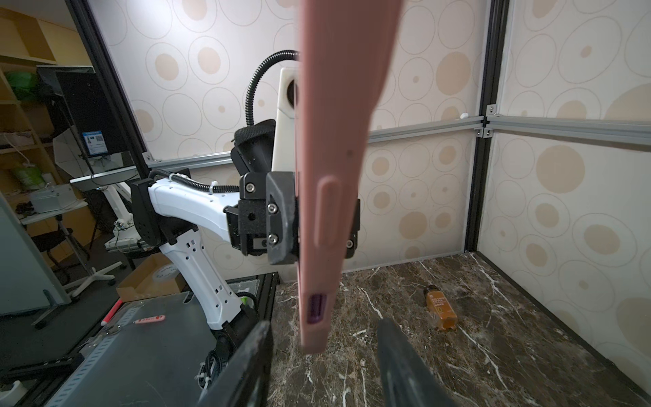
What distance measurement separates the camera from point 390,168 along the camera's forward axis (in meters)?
0.748

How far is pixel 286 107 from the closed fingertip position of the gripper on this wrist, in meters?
0.142

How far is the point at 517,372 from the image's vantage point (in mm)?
462

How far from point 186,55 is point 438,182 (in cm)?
82.7

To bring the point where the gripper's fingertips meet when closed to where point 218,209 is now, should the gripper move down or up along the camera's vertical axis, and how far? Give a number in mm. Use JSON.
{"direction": "up", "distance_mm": 39}

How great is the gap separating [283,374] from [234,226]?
0.402m

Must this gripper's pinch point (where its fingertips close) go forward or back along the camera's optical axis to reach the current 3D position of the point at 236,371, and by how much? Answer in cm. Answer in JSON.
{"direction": "back", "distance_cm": 2.8}

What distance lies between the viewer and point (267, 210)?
172mm

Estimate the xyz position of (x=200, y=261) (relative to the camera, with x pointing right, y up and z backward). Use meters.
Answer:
(-0.243, -0.110, -0.444)

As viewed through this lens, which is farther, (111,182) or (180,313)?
(111,182)

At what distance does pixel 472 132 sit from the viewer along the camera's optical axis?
73.1cm

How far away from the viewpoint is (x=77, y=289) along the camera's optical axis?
2081mm

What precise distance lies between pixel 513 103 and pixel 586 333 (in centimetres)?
55.0

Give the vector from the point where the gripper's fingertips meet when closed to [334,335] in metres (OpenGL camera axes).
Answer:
(0.023, -0.273, -0.490)

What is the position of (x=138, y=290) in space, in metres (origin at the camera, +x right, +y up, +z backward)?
(-0.663, -0.297, -0.807)

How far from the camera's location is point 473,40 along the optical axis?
25.38 inches

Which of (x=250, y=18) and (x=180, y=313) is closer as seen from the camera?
(x=250, y=18)

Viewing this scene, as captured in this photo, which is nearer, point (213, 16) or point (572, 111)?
point (572, 111)

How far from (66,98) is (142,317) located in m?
0.642

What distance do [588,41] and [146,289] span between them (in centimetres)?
134.1

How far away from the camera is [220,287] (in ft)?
1.541

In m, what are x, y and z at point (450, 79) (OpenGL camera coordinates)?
(0.371, 0.339, -0.674)

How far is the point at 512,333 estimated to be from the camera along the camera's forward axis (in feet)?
1.749

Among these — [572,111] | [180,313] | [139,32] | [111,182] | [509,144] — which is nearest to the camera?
[572,111]

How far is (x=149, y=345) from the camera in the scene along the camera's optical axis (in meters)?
0.626

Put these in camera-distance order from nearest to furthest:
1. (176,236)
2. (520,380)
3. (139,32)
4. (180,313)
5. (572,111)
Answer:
(176,236) < (520,380) < (572,111) < (139,32) < (180,313)

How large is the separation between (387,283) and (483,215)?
41.1cm
